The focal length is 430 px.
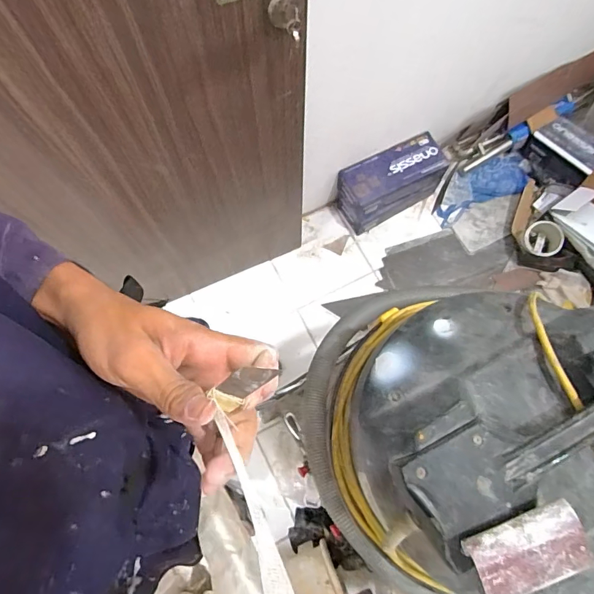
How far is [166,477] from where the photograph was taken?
1.326ft

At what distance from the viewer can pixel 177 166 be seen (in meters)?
0.855

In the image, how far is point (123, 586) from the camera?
37.3 centimetres

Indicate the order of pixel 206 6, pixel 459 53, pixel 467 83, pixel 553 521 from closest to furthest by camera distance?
pixel 553 521 → pixel 206 6 → pixel 459 53 → pixel 467 83

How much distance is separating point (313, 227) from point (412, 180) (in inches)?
15.44

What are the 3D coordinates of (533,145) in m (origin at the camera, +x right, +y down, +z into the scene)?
(0.888, -0.570, 1.609)

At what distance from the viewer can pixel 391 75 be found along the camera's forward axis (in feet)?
4.014

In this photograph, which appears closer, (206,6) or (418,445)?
(418,445)

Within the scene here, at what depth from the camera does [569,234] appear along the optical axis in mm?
1421

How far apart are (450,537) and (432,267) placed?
125.6cm

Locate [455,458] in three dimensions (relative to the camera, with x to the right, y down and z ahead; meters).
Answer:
(0.160, 0.163, 0.433)

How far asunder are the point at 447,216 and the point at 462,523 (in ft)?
4.520

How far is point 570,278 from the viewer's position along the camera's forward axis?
1.464 meters

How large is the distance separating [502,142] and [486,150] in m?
0.069

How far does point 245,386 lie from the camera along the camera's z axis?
0.225 metres

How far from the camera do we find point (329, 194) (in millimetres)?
1588

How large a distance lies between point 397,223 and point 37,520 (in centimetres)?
155.6

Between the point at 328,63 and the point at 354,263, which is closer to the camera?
the point at 328,63

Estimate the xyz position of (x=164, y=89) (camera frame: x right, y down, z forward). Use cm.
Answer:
(-21.3, -33.3, 68.6)

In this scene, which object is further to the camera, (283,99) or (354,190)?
(354,190)

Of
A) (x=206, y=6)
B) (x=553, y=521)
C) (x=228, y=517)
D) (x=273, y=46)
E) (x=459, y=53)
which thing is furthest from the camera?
(x=459, y=53)

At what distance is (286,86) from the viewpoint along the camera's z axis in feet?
2.613

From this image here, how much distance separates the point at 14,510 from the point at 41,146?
0.629 metres
